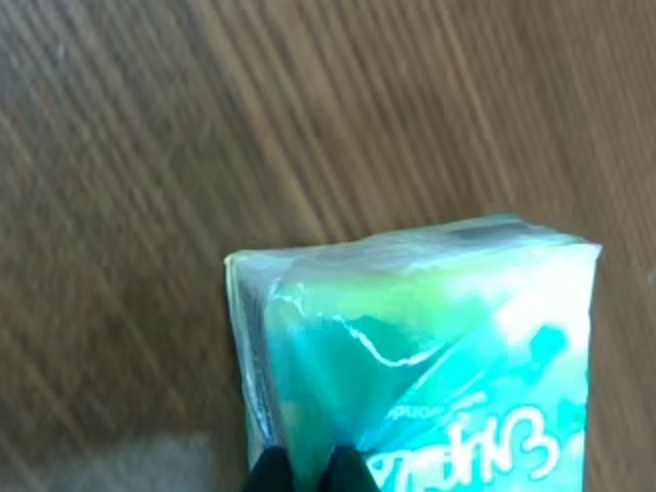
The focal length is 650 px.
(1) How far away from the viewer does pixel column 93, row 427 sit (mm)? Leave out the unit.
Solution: 98
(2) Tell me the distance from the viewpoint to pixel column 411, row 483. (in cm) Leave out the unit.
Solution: 10.3
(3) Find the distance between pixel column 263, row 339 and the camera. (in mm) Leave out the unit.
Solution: 94
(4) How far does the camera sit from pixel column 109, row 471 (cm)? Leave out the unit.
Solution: 10.0
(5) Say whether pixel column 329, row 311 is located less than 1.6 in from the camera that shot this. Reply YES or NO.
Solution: NO
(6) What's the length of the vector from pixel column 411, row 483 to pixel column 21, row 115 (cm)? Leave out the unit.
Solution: 7.9
